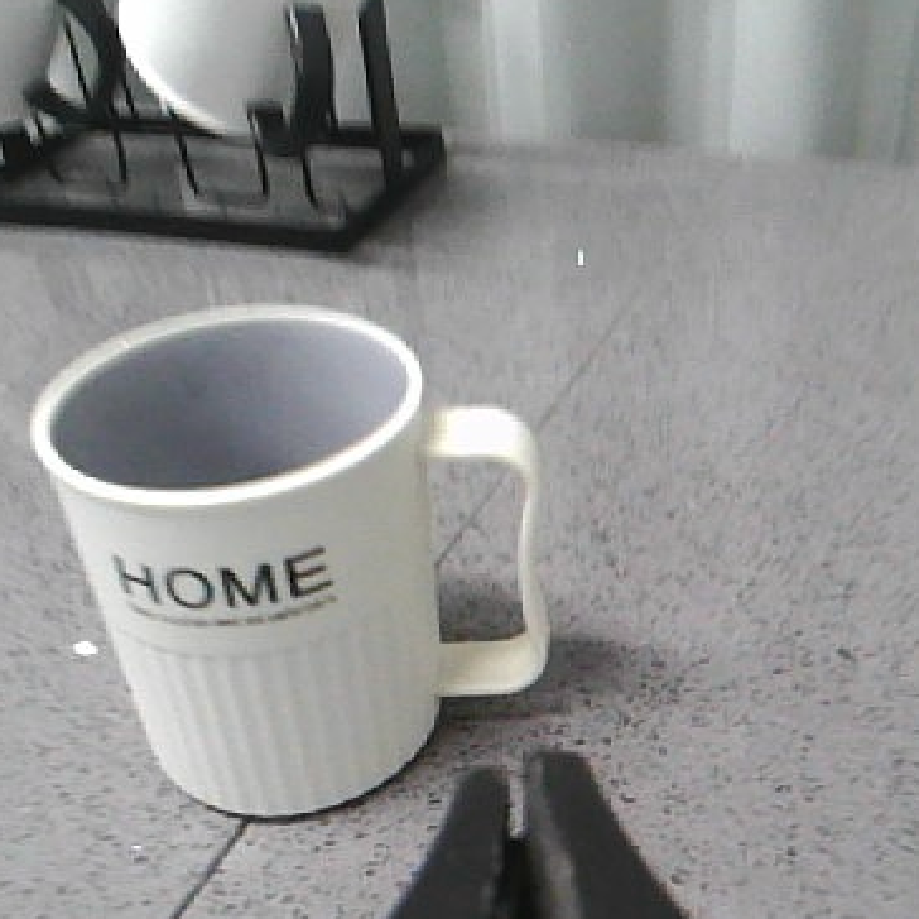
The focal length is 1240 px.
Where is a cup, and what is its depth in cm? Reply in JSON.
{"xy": [233, 453], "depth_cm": 29.7}
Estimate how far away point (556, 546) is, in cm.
37.9
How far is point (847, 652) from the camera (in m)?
0.33
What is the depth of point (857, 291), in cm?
50.7
